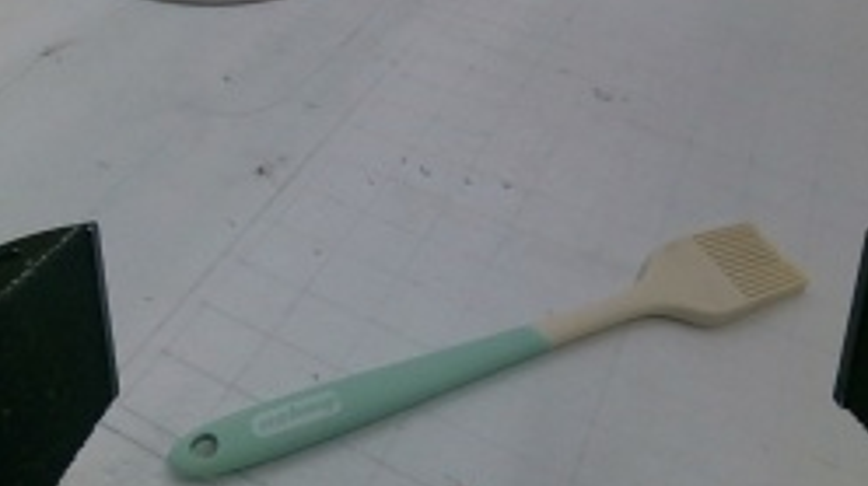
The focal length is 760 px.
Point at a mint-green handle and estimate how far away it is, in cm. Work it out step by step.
Pixel: (260, 431)
Opposite edges: (169, 461), (550, 342)
Apparent span = √((550 - 169)² + (461 - 342)²) = 399 px
Actual span ≈ 11.2 cm
Distance from the camera = focal length · actual span / apparent span = 760 · 11.2 / 399 = 21.3 cm
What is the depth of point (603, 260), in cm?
25.6
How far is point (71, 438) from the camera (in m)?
0.085
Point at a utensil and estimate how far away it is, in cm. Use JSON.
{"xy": [715, 274], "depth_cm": 24.8}
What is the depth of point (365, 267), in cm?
24.7
